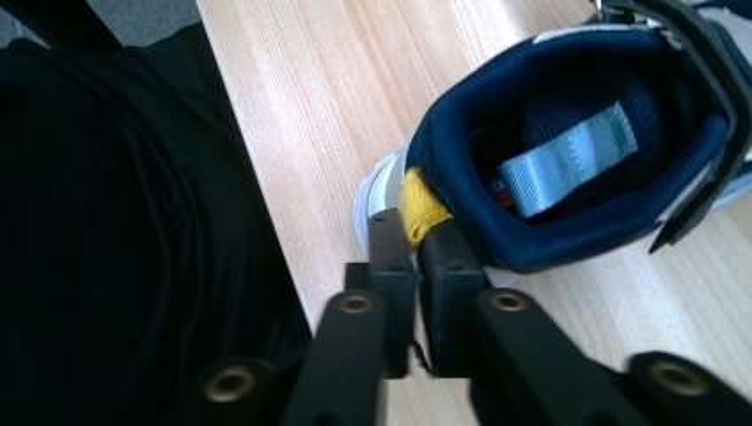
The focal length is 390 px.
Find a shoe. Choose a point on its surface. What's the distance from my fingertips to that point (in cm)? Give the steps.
Where the fingertips would meet: at (405, 235), depth: about 11.2 cm
Shoe: at (575, 151), depth: about 12.6 cm
Ahead = object depth - fingertip depth = 12.6 - 11.2 = 1.4 cm
Right of the fingertips: about 5.7 cm
Down from the fingertips: about -2.6 cm
Straight-line distance = sqrt(ahead^2 + right^2 + down^2) = sqrt(1.4^2 + 5.7^2 + (-2.6)^2) = 6.4 cm
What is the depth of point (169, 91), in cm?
31.1
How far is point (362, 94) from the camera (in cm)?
21.6
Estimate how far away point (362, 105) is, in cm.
21.5
